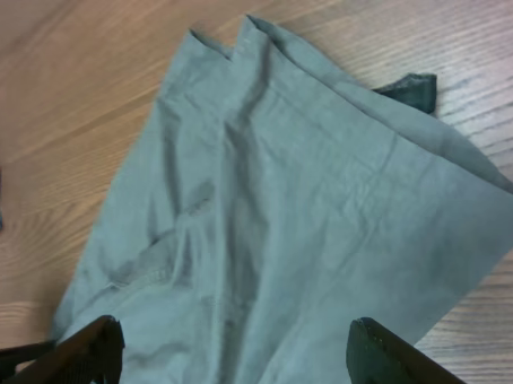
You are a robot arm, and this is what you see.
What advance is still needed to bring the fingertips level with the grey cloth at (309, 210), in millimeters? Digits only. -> 223
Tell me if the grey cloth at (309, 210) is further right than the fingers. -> yes
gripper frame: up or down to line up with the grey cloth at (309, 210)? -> down
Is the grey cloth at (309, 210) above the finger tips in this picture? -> yes
